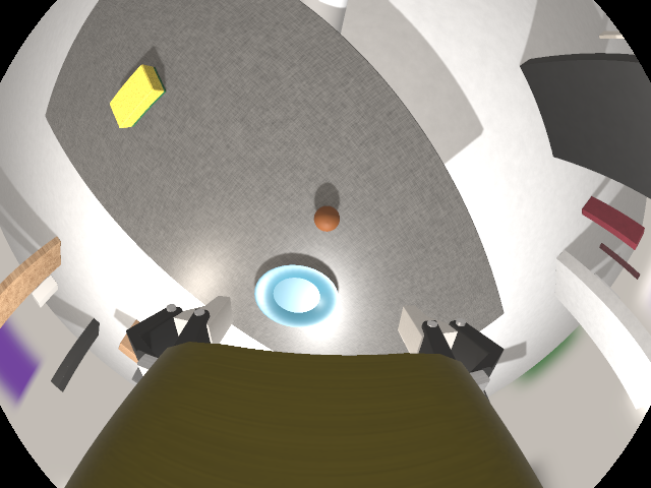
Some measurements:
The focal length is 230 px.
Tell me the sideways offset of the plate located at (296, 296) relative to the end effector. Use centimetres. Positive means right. -4.9
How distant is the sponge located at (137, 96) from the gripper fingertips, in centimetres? 41.1
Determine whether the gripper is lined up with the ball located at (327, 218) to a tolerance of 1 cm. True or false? false
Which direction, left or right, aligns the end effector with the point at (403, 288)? right
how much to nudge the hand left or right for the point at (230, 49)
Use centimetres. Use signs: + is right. -13.6
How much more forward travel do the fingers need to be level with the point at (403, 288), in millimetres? 312
